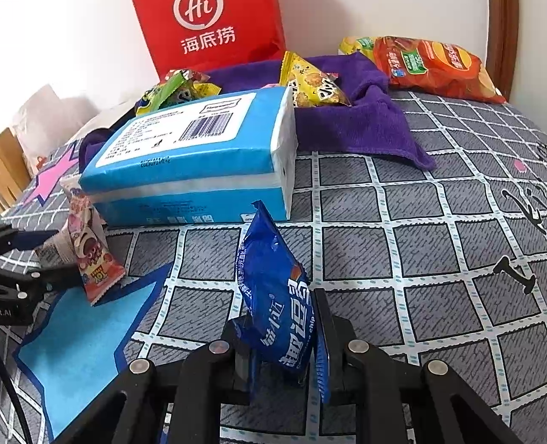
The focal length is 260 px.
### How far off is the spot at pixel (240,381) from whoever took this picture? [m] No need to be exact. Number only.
0.07

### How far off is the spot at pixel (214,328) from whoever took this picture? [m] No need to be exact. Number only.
0.12

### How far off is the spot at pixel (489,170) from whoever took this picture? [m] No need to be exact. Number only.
0.16

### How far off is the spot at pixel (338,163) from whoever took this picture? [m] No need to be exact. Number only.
0.19

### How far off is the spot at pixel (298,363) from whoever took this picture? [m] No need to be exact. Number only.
0.09

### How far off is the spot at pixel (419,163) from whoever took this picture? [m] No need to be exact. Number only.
0.17

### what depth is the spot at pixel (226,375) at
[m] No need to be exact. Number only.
0.07

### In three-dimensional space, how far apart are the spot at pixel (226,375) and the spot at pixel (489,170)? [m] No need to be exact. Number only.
0.23

